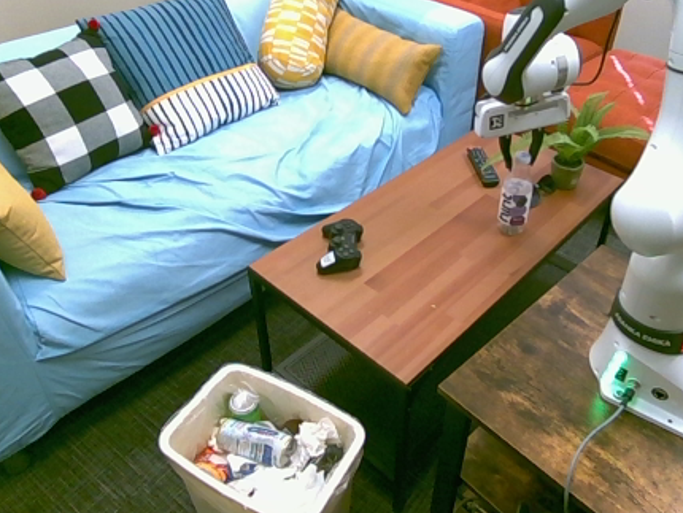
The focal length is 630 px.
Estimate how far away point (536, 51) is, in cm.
100.1
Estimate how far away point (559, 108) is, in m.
1.280
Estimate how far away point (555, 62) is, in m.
1.085
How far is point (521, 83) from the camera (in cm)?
107.1
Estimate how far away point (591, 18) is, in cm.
93.7
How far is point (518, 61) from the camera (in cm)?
102.6
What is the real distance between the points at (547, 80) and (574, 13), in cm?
17.8
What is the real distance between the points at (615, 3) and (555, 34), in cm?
9.5
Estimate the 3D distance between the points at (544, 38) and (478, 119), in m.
0.309
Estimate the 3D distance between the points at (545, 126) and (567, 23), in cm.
38.6
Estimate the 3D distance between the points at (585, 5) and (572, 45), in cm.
18.9
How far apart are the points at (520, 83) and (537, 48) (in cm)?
8.8
